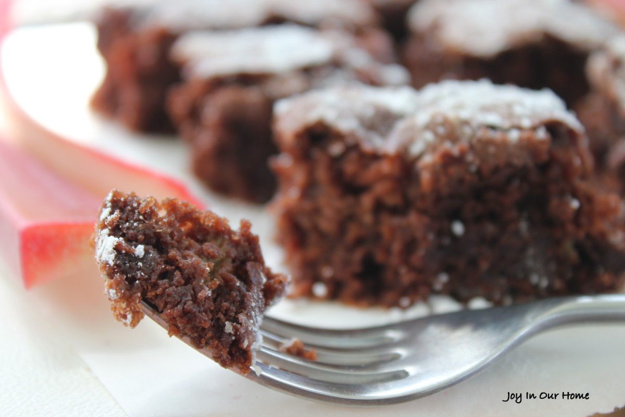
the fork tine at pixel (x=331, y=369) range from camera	13.6 cm
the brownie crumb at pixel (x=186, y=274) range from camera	12.8 cm
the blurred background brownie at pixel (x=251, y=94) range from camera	20.7 cm
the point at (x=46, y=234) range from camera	15.5 cm
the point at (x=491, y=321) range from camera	14.7 cm
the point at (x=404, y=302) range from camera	17.2 cm
